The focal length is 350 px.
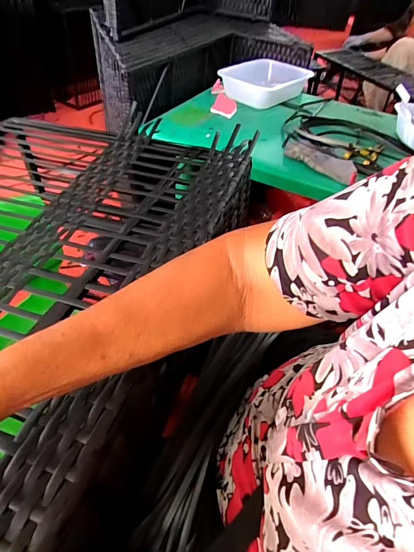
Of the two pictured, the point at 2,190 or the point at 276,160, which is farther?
the point at 276,160

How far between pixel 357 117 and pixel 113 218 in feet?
3.168

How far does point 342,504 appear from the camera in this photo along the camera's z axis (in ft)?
0.671

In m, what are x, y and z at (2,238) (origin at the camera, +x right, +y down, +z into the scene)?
(-0.266, -0.048, 0.461)

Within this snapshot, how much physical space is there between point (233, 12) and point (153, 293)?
4.887 feet

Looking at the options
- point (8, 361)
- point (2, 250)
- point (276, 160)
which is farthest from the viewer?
point (276, 160)

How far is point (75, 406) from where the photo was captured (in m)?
0.300

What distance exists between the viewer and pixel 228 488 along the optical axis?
0.402 metres

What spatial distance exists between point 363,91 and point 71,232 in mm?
2242

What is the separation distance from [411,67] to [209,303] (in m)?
2.382

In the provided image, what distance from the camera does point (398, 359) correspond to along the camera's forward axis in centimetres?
20.4

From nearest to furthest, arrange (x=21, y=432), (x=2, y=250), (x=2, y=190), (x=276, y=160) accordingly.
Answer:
(x=21, y=432) → (x=2, y=250) → (x=2, y=190) → (x=276, y=160)

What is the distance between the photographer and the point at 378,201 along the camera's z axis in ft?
0.722

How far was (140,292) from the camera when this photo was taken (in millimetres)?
270

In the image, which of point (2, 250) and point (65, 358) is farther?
point (2, 250)

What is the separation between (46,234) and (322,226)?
1.186 ft

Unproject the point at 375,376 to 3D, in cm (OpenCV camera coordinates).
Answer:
(10.3, 6.1, 21.6)

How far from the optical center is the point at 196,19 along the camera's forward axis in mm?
1200

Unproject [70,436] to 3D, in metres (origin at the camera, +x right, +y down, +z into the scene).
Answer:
(-0.110, 0.130, 0.286)

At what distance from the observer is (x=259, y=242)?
0.294 meters

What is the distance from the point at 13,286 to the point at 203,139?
679 millimetres

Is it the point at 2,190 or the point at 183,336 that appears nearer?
the point at 183,336

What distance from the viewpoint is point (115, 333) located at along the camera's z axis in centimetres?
25.9
